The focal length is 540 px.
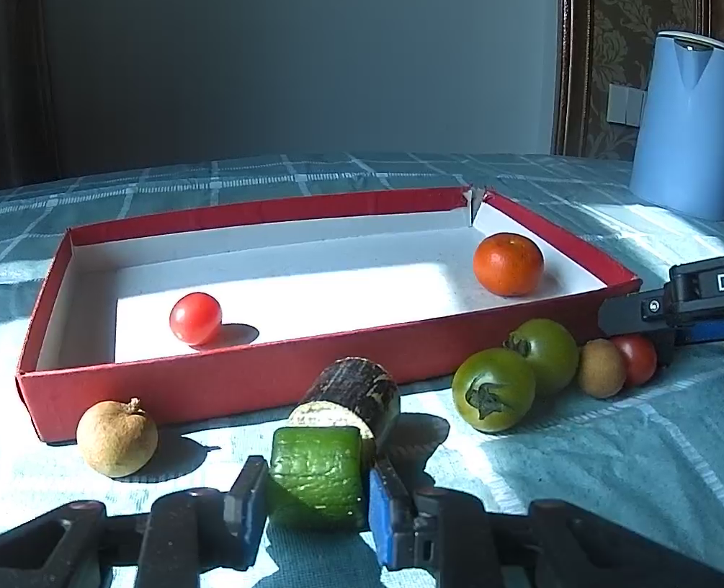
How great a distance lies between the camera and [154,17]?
1103 millimetres

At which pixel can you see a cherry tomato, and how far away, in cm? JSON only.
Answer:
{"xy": [195, 317], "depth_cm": 24.9}

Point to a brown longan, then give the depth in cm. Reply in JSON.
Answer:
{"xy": [602, 367], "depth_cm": 22.3}

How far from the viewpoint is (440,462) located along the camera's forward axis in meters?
0.188

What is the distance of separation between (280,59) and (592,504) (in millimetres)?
1201

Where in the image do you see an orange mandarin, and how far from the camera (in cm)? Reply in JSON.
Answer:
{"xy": [508, 264], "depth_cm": 31.4}

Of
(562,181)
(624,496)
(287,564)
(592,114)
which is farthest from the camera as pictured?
(592,114)

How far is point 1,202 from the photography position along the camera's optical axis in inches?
21.41

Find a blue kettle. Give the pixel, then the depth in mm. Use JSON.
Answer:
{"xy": [689, 126], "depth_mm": 560}

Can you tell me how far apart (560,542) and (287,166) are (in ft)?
2.032

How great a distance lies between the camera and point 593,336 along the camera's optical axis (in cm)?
27.4

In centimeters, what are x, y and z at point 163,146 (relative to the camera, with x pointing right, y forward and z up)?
(-48.8, 124.1, 37.5)

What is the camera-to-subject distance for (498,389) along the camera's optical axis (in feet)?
0.659

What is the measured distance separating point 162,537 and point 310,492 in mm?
65

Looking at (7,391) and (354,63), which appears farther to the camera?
(354,63)

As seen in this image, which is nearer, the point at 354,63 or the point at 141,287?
the point at 141,287

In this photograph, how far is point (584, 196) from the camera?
584 millimetres

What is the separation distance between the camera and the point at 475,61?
1146 millimetres

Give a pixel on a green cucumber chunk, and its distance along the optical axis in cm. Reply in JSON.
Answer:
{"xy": [318, 477], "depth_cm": 13.9}

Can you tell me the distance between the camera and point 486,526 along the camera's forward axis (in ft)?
0.279

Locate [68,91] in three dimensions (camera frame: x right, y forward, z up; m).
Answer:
(-0.735, 1.159, 0.537)

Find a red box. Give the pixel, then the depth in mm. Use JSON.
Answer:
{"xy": [220, 378], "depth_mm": 199}

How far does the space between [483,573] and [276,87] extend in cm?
125.4
